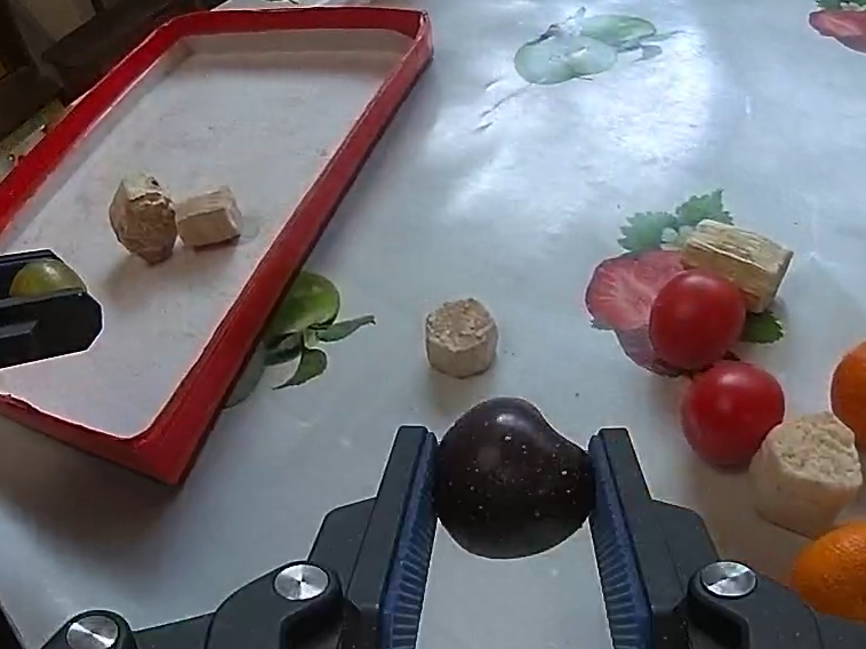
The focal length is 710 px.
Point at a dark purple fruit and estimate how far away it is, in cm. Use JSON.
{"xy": [511, 488], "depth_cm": 11.1}
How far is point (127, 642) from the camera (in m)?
0.061
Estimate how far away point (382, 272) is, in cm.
29.0
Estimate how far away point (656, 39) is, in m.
0.395
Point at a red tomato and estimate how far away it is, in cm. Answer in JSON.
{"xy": [732, 406], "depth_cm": 19.4}
